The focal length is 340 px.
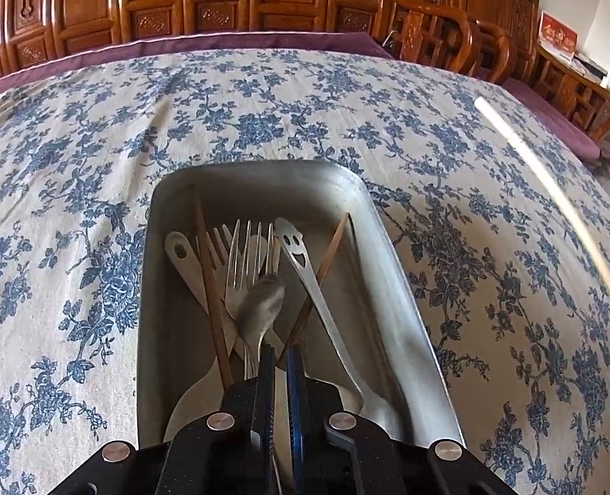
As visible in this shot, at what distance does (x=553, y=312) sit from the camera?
0.22 m

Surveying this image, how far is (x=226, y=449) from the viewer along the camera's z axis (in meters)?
0.07

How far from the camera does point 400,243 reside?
0.805 ft

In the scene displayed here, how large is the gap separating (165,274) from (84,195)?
136mm

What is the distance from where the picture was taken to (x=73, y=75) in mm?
403

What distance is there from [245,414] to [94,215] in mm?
211

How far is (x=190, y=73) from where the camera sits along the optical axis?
0.41m

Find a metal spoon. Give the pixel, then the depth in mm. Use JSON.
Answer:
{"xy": [263, 310], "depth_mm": 178}

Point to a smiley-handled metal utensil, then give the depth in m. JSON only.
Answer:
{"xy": [298, 249], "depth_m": 0.195}

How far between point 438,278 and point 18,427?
29.0 centimetres

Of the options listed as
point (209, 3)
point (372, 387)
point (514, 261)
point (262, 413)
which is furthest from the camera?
point (209, 3)

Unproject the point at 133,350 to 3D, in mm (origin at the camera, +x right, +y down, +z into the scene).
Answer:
(-96, 57, 166)

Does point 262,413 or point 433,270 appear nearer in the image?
point 262,413

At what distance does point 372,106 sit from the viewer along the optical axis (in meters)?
0.39

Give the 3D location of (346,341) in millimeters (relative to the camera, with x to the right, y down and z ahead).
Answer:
(24, 54, 187)

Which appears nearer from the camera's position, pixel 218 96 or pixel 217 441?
pixel 217 441

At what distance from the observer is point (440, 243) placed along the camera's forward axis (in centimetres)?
25.2

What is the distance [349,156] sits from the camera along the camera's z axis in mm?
309

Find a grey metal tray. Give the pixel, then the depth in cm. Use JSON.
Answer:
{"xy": [397, 277], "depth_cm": 15.8}

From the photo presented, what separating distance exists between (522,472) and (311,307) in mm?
175
